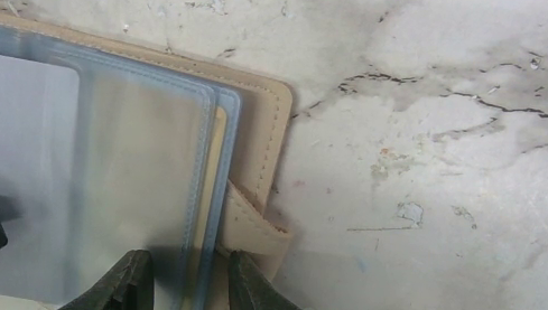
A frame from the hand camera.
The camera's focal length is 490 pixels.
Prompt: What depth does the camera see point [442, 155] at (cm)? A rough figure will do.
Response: 13 cm

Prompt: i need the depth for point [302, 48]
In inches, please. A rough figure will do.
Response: 5 in

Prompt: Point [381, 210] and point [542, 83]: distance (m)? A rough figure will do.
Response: 0.05 m

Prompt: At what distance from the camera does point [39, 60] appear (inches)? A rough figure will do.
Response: 6 in

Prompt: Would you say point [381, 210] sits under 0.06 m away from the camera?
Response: Nope

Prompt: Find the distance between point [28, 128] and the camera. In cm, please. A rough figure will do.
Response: 14 cm

